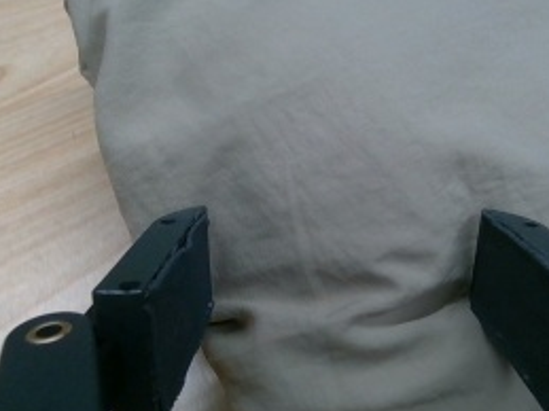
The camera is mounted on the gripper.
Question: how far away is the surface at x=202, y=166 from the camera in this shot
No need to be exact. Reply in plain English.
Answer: It's 4 inches away.

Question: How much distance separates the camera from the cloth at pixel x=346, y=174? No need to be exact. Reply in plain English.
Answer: Its depth is about 4 inches.

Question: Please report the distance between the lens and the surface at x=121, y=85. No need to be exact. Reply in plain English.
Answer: 4 inches, roughly.

